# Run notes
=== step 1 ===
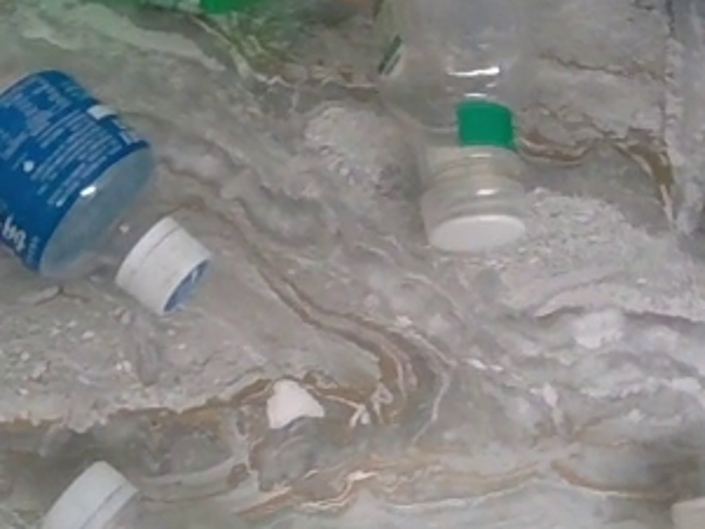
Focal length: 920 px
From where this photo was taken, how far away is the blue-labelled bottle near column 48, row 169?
That's 301 mm.
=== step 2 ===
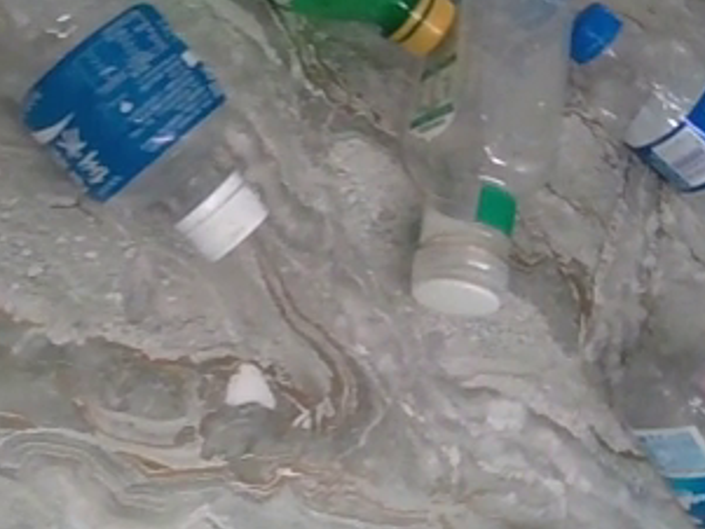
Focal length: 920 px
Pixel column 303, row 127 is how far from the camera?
Its depth is about 415 mm.
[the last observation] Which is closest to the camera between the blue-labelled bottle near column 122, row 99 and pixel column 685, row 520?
The blue-labelled bottle near column 122, row 99 sits closer.
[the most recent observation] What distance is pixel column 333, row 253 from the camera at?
Looks like 408 mm.
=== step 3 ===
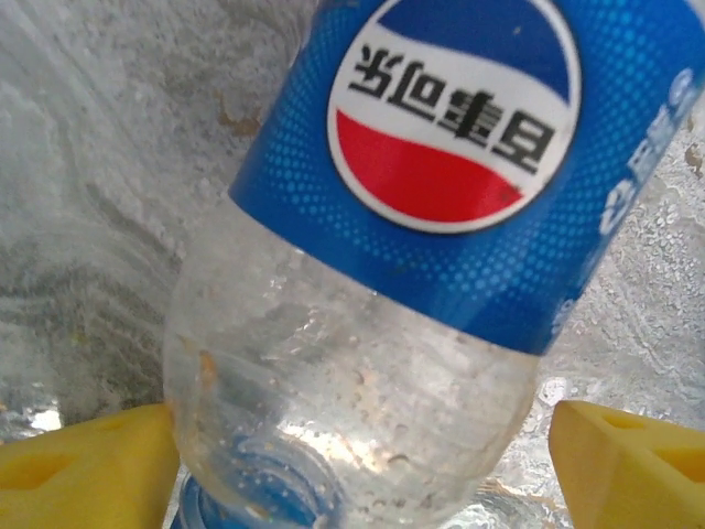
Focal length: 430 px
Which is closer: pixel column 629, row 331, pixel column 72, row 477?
Pretty sure it's pixel column 72, row 477.
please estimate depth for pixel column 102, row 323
I'd say 90 mm.
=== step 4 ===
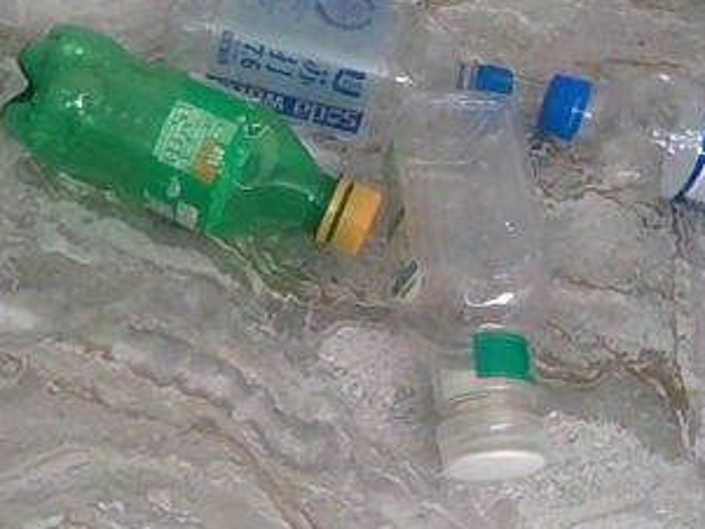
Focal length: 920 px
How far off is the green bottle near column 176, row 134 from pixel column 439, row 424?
Straight line: 154 mm.
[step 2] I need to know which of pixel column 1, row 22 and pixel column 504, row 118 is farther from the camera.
Pixel column 504, row 118, by depth.
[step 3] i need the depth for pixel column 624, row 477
Around 68 mm.
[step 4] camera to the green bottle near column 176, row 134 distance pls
Roughly 365 mm from the viewpoint.
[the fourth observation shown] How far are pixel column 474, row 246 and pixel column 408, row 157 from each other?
Looks like 51 mm.
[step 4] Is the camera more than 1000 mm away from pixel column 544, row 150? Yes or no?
No.
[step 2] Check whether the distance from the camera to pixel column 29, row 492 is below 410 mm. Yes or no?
Yes.
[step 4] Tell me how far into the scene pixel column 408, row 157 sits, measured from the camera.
Estimated at 394 mm.
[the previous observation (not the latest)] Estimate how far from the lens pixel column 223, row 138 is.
About 88 mm from the camera.
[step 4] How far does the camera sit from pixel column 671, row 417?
About 416 mm from the camera.
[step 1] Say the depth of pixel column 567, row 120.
Estimated at 422 mm.
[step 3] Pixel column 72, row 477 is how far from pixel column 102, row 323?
Close to 36 mm.
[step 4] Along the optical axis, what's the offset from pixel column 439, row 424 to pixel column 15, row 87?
70 mm more distance.
